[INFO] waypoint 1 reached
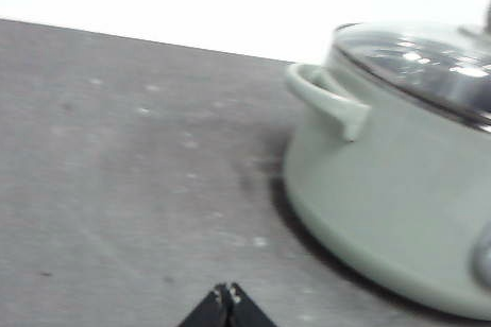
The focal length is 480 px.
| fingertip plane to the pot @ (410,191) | 15.8 centimeters |
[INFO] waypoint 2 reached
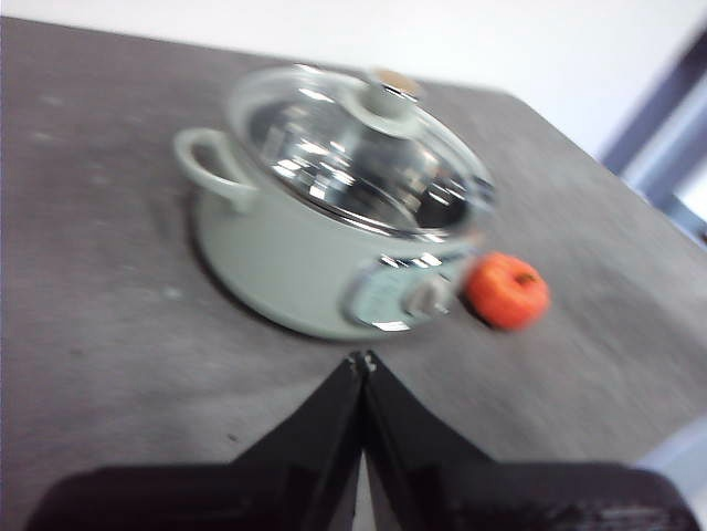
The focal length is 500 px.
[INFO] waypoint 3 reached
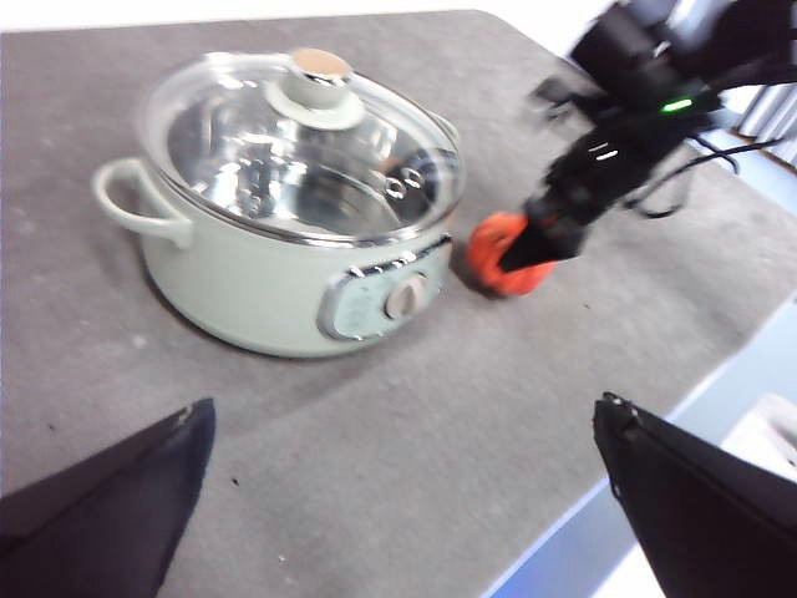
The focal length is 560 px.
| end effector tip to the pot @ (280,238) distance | 23.5 centimeters |
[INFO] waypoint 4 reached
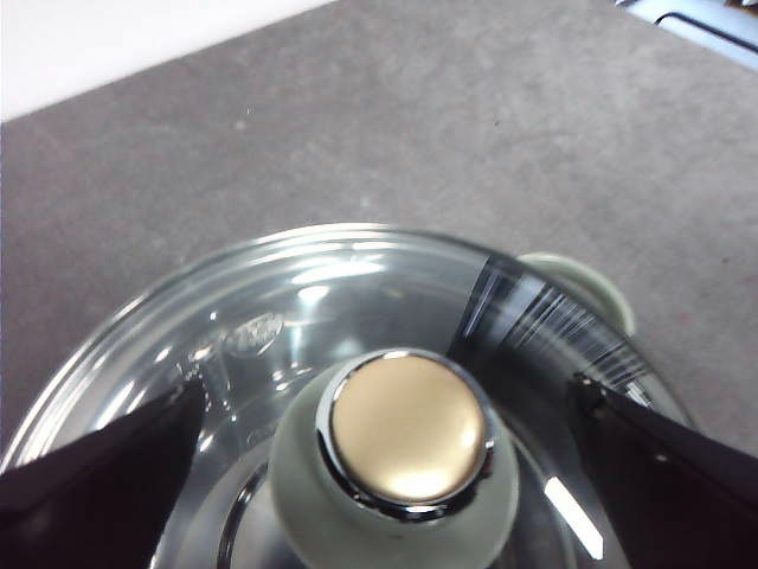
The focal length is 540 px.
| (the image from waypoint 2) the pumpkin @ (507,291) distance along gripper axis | 34.8 centimeters |
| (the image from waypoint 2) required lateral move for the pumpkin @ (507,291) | right |
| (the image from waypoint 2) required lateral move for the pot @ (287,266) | left |
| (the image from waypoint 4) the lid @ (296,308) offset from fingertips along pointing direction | 10.8 centimeters |
